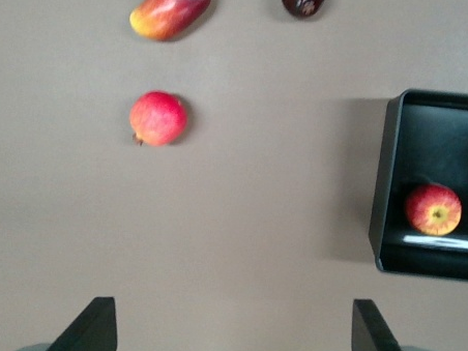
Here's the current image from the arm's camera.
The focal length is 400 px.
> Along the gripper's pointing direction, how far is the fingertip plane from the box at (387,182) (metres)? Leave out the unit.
0.366
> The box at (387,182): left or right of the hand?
right
